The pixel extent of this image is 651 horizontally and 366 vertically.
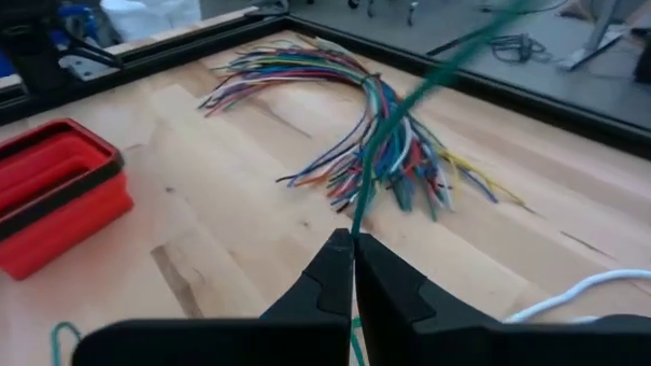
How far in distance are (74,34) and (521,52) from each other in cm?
248.6

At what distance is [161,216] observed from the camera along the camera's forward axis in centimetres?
28.3

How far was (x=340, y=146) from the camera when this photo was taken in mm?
336

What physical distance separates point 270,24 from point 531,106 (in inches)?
16.81

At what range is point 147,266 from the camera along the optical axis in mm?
246

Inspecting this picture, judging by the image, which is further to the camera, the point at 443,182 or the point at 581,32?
the point at 581,32

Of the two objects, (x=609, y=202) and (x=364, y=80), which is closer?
(x=609, y=202)

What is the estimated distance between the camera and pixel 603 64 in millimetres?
2062

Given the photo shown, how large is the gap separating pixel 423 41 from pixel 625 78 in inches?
47.12

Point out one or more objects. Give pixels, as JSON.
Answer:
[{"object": "teal-green wire", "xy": [390, 120]}, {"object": "red box", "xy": [34, 200]}]

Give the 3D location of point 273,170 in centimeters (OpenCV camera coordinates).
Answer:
(-4.7, -1.1, 31.9)

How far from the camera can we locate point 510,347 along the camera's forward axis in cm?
3.5

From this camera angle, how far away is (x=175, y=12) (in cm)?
164.6

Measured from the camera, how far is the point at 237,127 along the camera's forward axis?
1.237 feet

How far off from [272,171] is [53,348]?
19.6 cm

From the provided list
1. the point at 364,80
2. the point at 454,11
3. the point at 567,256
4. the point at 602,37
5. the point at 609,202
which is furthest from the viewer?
the point at 454,11

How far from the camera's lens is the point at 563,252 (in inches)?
9.16

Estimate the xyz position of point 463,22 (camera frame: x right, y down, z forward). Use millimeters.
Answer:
(1090, -1275, 2764)
